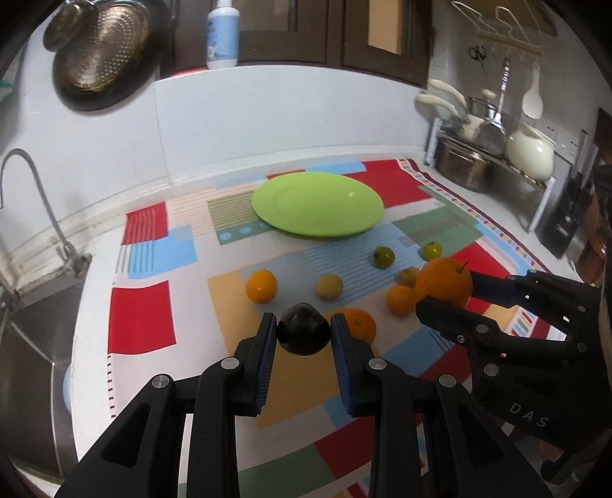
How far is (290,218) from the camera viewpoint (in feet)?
1.156

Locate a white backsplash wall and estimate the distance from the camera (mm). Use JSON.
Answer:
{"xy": [286, 114], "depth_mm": 402}

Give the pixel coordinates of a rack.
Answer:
[493, 153]

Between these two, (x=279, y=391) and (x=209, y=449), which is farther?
(x=279, y=391)

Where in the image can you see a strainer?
(99, 72)

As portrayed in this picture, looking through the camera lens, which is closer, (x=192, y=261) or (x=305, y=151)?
(x=192, y=261)

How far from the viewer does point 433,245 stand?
0.952ft

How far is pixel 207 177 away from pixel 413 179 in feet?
1.570

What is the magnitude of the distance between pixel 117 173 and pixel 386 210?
0.504 metres

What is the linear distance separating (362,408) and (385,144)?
64.6 cm

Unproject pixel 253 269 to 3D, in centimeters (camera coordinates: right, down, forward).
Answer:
(-6.0, 1.2, 28.2)

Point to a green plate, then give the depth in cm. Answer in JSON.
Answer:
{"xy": [318, 208], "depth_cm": 38.5}

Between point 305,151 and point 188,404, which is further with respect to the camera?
point 305,151

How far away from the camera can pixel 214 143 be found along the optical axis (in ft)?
1.236

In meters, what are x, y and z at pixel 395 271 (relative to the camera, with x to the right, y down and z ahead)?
(0.119, 0.015, 0.285)

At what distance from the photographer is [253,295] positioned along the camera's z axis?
0.757 feet

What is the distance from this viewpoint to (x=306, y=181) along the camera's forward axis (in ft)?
1.451

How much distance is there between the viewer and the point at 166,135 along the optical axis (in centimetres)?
32.1

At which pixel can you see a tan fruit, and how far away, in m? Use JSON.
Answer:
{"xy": [329, 286], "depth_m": 0.240}

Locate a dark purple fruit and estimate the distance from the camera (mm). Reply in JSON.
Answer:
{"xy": [303, 333], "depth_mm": 109}

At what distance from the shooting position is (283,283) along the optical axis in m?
0.267

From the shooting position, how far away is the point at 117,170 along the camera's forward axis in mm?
306

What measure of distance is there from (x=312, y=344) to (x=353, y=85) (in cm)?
53.2
